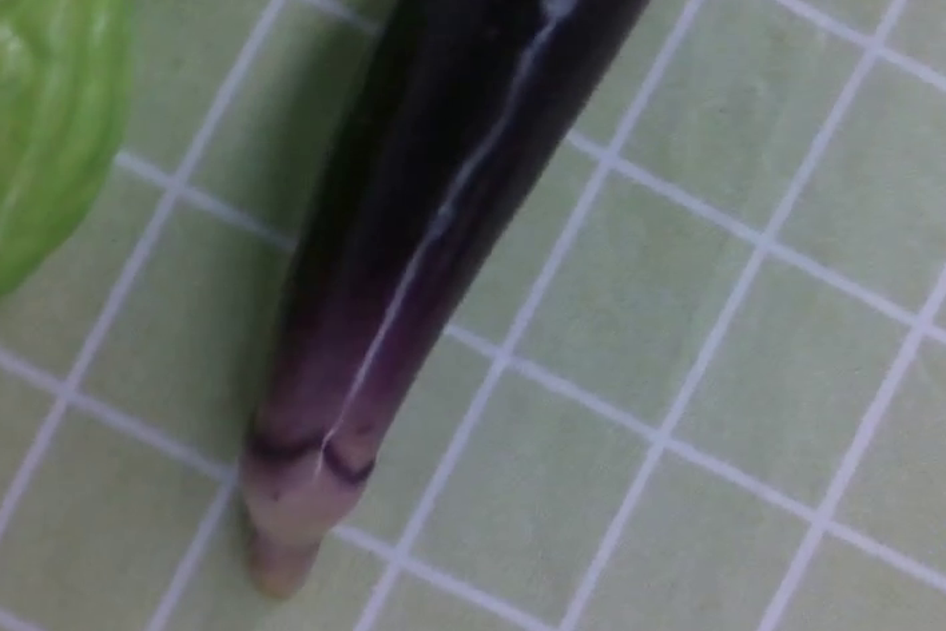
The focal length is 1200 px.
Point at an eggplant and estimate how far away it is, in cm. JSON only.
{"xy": [470, 161], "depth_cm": 22.4}
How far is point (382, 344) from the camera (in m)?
0.224
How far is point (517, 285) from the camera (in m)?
0.262
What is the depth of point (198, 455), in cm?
25.9
